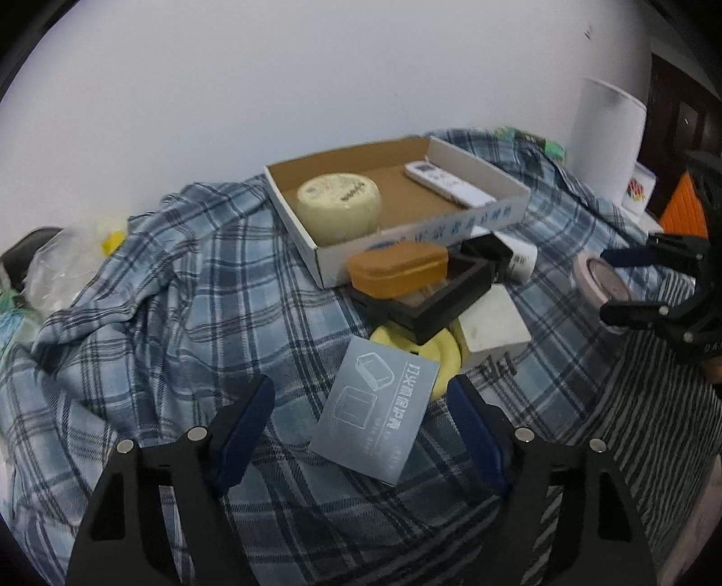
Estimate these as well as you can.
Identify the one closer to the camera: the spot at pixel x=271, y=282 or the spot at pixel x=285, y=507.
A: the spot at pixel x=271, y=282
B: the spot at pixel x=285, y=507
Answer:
B
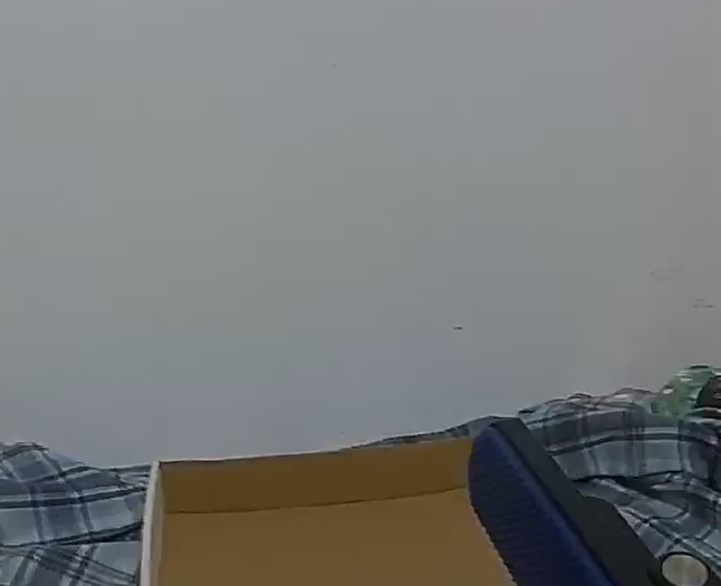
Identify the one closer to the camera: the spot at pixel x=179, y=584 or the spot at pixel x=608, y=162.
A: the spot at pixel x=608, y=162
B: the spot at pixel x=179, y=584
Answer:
B
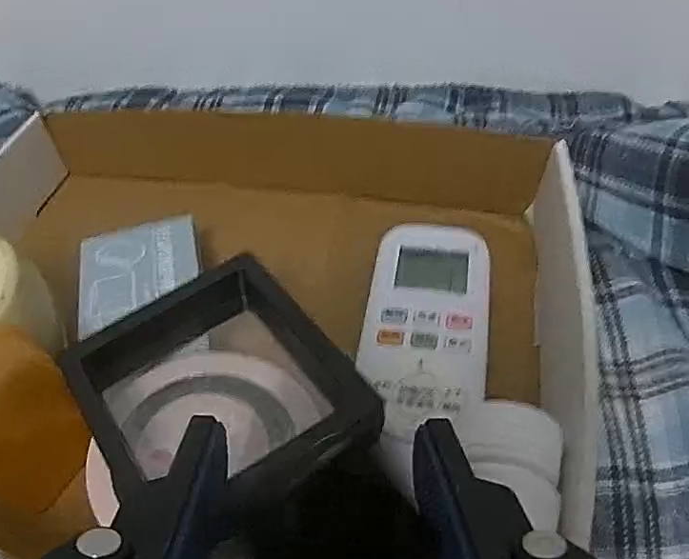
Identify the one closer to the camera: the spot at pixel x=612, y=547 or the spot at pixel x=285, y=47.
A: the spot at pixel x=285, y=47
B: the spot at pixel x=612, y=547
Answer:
B
